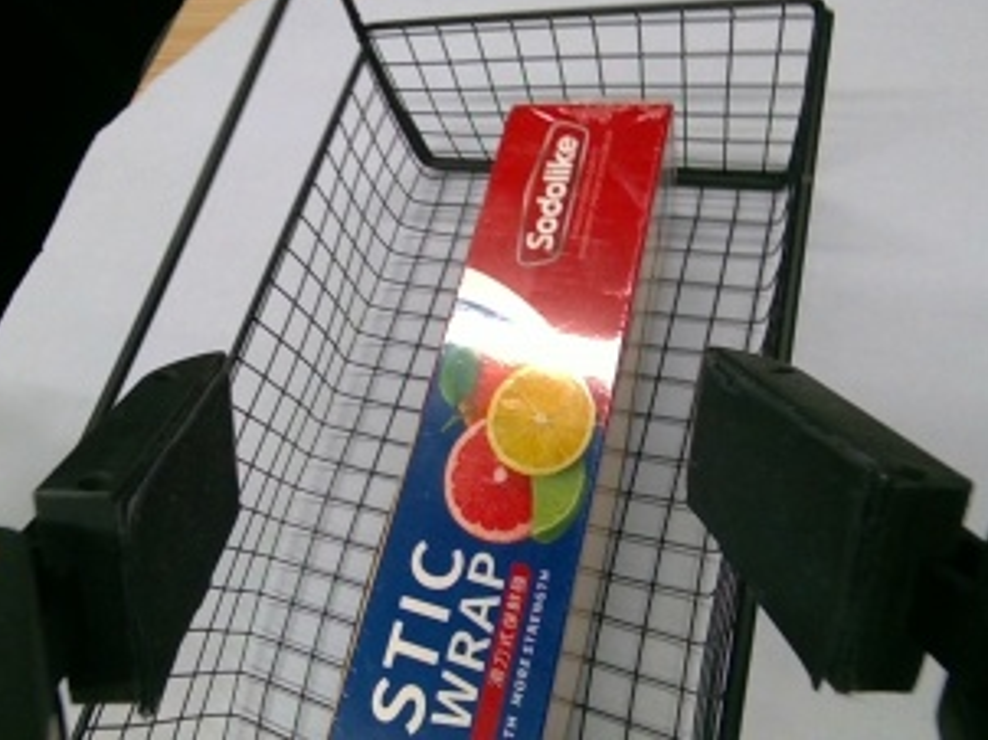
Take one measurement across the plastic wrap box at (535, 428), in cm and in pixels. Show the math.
Actual size ≈ 5.2 cm
Endpoints: (425, 405), (611, 445)
Apparent size = √((611 - 425)² + (445 - 405)²) = 190 px
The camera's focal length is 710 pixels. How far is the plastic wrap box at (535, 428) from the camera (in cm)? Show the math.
Depth = focal length · actual size / apparent size = 710 · 5.2 / 190 = 19.4 cm
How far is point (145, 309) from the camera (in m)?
0.174
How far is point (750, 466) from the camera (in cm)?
8.4
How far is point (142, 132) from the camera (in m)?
0.399
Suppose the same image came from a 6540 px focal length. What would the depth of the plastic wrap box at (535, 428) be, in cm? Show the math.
Depth = focal length · actual size / apparent size = 6540 · 5.2 / 190 = 179.0 cm
